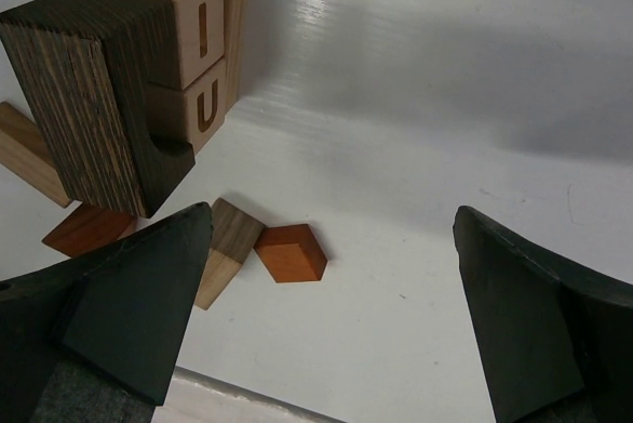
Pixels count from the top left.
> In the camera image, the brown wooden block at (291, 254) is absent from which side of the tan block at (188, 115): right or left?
left
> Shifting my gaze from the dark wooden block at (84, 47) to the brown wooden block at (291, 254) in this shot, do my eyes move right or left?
right
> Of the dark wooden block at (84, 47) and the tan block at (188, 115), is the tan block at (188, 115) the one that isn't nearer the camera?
yes
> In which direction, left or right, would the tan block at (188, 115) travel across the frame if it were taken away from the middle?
left
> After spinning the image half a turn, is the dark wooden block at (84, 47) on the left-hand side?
no
